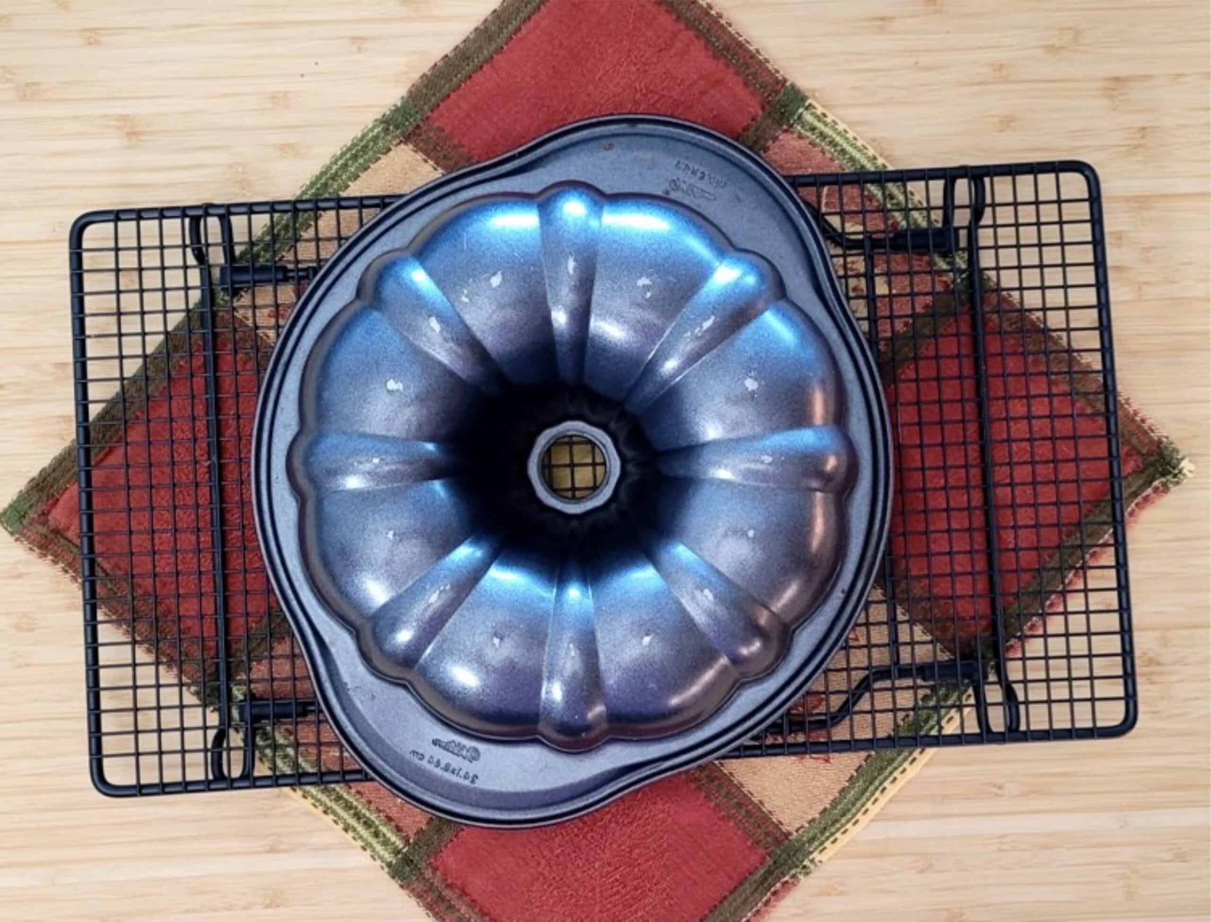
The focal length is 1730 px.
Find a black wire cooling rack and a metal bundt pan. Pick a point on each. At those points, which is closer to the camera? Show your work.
Black wire cooling rack: pixel (935, 599), depth ≈ 70.8 cm
Metal bundt pan: pixel (534, 573), depth ≈ 62.5 cm
Depths: 62.5 < 70.8
Closer to the camera: metal bundt pan
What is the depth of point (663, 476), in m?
0.634
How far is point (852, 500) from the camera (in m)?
0.636
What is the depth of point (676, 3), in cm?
74.3
